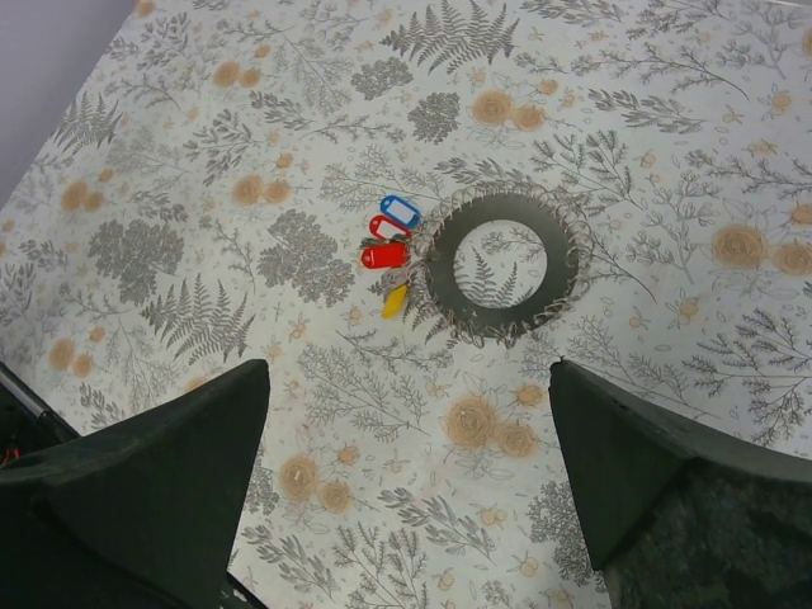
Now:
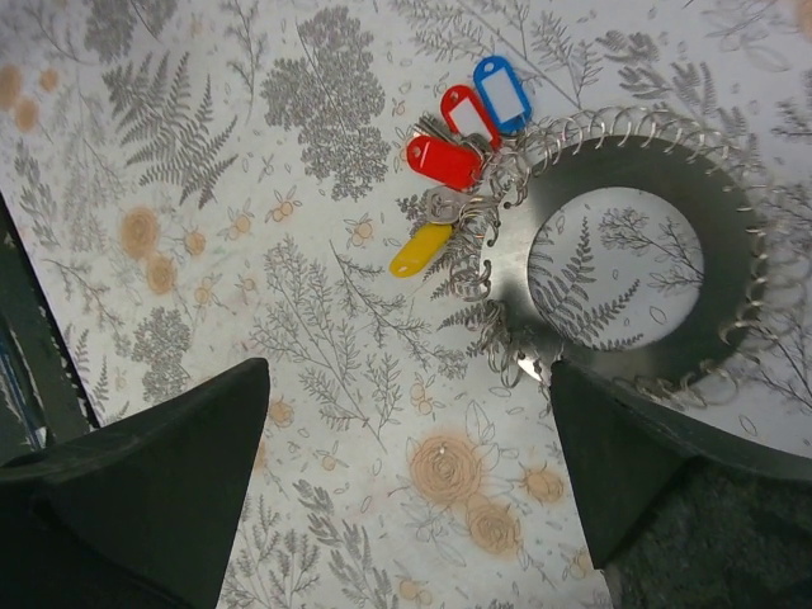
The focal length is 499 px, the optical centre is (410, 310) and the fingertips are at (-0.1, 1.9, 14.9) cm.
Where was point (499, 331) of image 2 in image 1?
[459, 325]
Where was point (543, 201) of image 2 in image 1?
[447, 249]
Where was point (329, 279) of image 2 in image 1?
[345, 353]
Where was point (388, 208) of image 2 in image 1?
[364, 295]
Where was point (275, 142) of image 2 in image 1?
[278, 295]
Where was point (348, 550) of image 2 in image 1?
[436, 518]
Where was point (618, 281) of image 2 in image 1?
[505, 267]
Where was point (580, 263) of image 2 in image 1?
[482, 269]
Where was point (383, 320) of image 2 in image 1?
[390, 357]
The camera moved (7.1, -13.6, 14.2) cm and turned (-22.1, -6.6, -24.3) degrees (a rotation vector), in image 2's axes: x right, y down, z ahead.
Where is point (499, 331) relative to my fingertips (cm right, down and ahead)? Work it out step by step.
Same point in image 1: (459, 325)
Lens distortion: small
Without the rotation = (459, 325) rotated by (22.1, 6.6, 24.3) degrees = (553, 163)
Parallax in y = 163 − 331 = -168 px
Pixels from centre = 163 − 310 = -147 px
Depth = (focal length × move down − pixels from centre × move ahead) ÷ parallax = (499 × (-13.6) − (-147) × 14.2) ÷ (-168) = (-6786.4 − (-2087.4)) ÷ (-168) = -4699 ÷ (-168) = 28.0 cm
Right of the camera = (x − centre x) × depth ÷ focal length = (499 − 410) × 28.0 ÷ 499 = 5.0 cm
Down from the camera = (y − centre y) × depth ÷ focal length = (331 − 310) × 28.0 ÷ 499 = 1.2 cm
Offset = (right, down, depth) − fingertips = (5.0, 1.2, 28.0) − (-0.1, 1.9, 14.9) = (5.1, -0.7, 13.1) cm
Between the fingers? no
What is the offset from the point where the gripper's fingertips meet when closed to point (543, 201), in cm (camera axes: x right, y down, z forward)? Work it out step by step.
Same point in image 1: (447, 249)
Lens distortion: small
Without the rotation = (447, 249) rotated by (22.1, 6.6, 24.3) degrees = (583, 74)
Parallax in y = 74 − 201 = -127 px
Pixels from centre = 74 − 310 = -236 px
Depth = (focal length × move down − pixels from centre × move ahead) ÷ parallax = (499 × (-13.6) − (-236) × 14.2) ÷ (-127) = (-6786.4 − (-3351.2)) ÷ (-127) = -3435.2 ÷ (-127) = 27.0 cm
Right of the camera = (x − centre x) × depth ÷ focal length = (543 − 410) × 27.0 ÷ 499 = 7.2 cm
Down from the camera = (y − centre y) × depth ÷ focal length = (201 − 310) × 27.0 ÷ 499 = -5.9 cm
Offset = (right, down, depth) − fingertips = (7.2, -5.9, 27.0) − (-0.1, 1.9, 14.9) = (7.3, -7.8, 12.1) cm
Between the fingers? no
